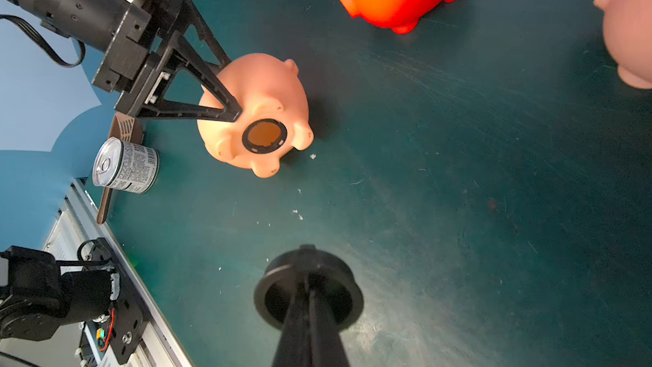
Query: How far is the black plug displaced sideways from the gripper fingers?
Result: Left 10 mm
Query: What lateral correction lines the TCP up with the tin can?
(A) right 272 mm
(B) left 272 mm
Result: (B)
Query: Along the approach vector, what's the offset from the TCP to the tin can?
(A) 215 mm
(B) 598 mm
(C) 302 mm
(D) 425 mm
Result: (C)
